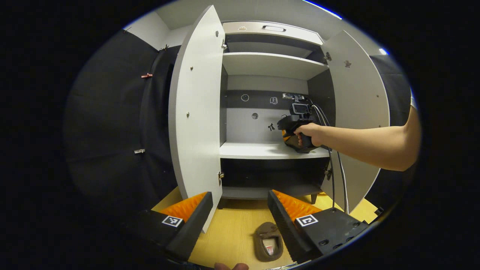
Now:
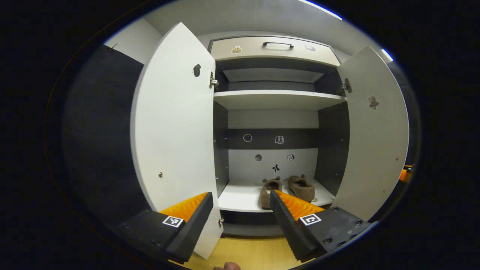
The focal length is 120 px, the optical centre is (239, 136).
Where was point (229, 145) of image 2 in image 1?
[228, 104]
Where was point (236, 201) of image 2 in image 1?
[236, 148]
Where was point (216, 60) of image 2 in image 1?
[226, 34]
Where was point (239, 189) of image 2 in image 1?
[237, 144]
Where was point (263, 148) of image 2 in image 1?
[259, 107]
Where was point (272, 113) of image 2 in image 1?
[267, 78]
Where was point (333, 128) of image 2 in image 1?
[320, 90]
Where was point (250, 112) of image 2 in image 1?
[248, 77]
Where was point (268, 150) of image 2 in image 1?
[264, 109]
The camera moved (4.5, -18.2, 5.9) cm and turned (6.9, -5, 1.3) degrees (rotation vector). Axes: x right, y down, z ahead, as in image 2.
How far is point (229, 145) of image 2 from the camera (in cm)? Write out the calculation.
In image 1: (228, 104)
Lens distortion: too large to triangulate
Estimated depth: about 63.6 cm
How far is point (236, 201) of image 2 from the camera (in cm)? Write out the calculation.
In image 1: (236, 148)
Lens distortion: too large to triangulate
Estimated depth: about 41.3 cm
